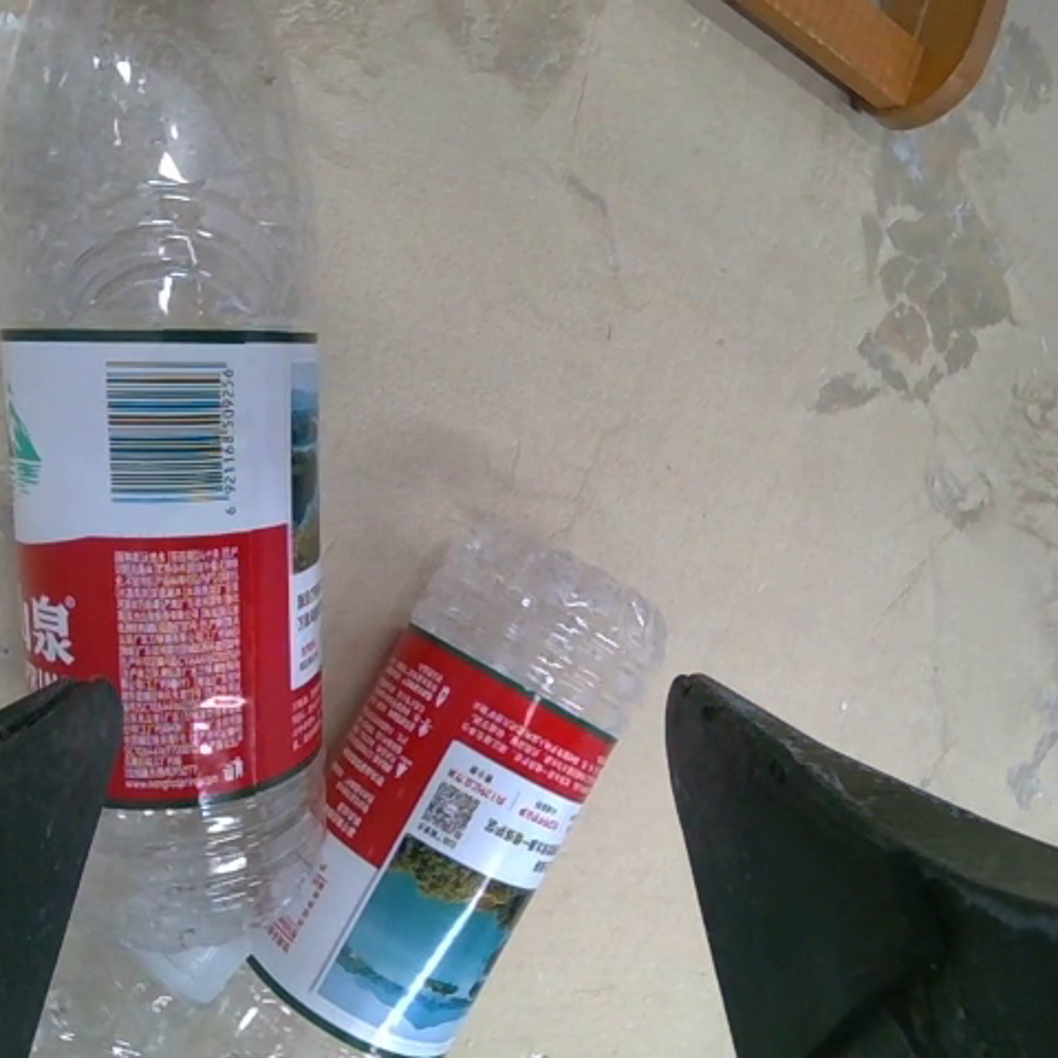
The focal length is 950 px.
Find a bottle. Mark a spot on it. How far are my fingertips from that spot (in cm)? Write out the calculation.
Where the fingertips would meet: at (387, 693), depth ≈ 14.8 cm
Bottle: at (157, 342), depth ≈ 16.6 cm
Ahead = object depth - fingertip depth = 16.6 - 14.8 = 1.8 cm
Right of the fingertips ≈ -4.1 cm
Down from the fingertips ≈ -5.8 cm
Straight-line distance = √(ahead² + right² + down²) = √(1.8² + (-4.1)² + (-5.8)²) = 7.3 cm
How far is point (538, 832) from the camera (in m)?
0.227
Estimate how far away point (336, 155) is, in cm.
23.9
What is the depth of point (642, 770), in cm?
32.9
